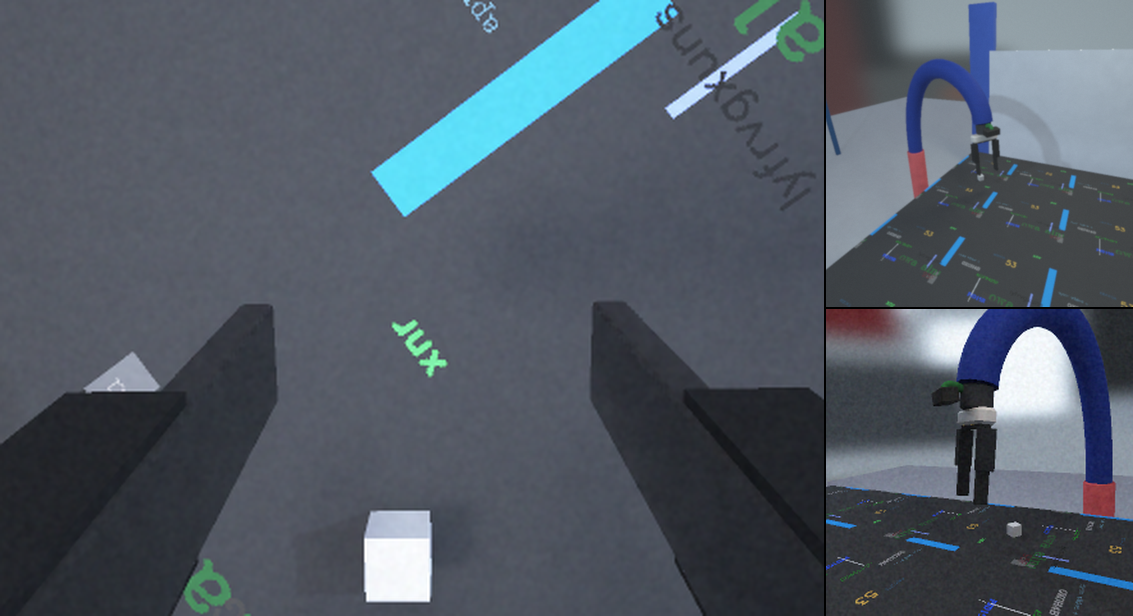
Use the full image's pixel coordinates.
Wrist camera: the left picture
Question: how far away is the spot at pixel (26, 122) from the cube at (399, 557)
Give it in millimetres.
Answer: 184

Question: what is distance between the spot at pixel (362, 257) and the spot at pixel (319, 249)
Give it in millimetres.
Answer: 15

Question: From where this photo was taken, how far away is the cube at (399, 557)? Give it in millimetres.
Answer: 233

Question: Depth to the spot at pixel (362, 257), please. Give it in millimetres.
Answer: 239

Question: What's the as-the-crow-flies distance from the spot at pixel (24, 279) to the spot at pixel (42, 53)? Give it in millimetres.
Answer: 75

